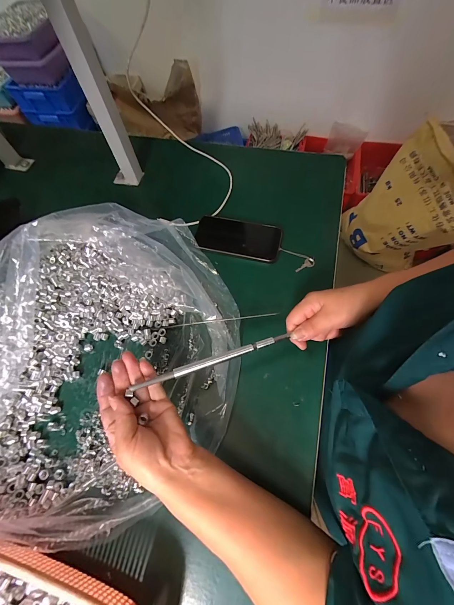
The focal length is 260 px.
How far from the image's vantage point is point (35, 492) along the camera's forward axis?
34.8 cm

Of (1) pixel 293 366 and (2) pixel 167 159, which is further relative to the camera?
(2) pixel 167 159

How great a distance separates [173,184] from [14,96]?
1.100 m

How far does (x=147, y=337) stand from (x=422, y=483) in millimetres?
369

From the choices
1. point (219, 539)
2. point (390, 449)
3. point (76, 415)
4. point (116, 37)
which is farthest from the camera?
point (116, 37)

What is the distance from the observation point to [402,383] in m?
0.199

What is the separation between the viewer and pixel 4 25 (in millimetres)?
957

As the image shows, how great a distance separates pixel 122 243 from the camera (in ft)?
1.494

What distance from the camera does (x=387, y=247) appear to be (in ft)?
3.467

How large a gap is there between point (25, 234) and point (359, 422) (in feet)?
1.461

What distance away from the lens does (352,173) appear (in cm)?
143.3

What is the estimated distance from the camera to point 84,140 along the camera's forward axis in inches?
26.45

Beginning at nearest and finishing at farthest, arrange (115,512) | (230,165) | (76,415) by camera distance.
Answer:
(115,512)
(76,415)
(230,165)

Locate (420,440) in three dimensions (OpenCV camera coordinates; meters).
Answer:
(0.122, 0.087, 0.165)

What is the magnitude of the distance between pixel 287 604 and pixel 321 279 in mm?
395

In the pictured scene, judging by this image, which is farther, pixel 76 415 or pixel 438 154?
pixel 438 154

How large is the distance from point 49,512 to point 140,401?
0.188 metres

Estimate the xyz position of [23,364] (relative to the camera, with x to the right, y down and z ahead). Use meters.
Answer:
(-0.311, 0.095, 0.401)

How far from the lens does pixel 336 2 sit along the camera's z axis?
104.3 centimetres

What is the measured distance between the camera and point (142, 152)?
61.0 cm

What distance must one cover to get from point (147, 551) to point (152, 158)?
714mm

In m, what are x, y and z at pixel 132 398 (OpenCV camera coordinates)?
(-0.114, 0.116, 0.317)
